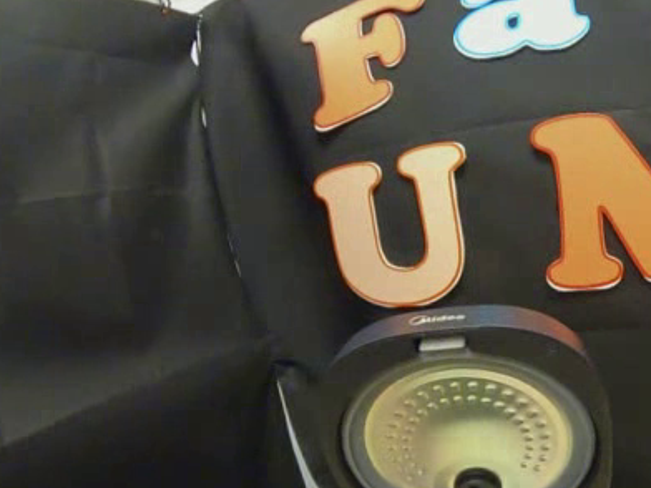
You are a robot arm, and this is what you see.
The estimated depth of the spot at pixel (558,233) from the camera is 76.8 cm.
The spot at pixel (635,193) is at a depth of 68.3 cm.
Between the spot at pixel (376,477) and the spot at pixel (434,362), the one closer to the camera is the spot at pixel (434,362).
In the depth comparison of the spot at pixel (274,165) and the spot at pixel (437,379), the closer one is the spot at pixel (437,379).
